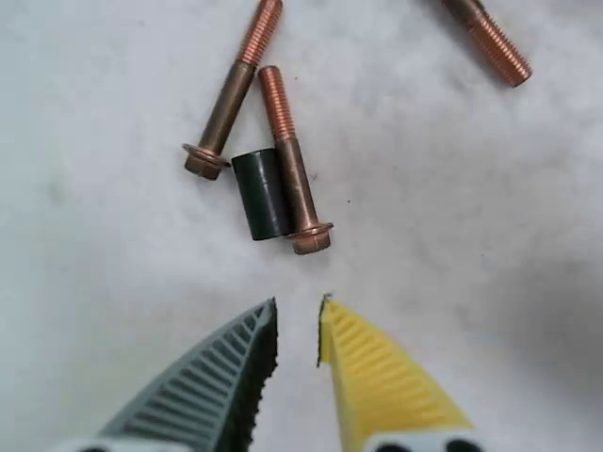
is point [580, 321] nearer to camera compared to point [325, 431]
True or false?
true

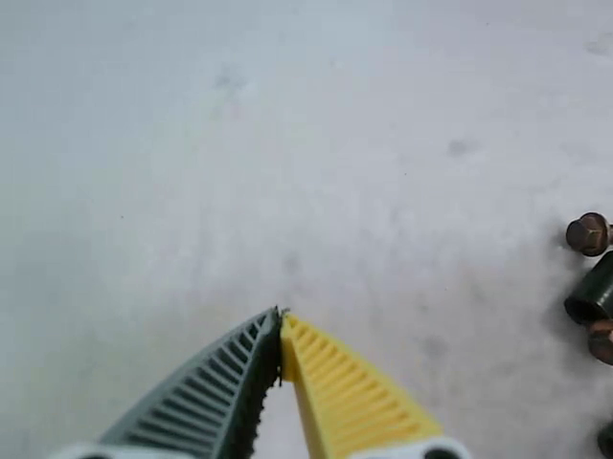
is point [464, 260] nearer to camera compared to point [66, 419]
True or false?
false

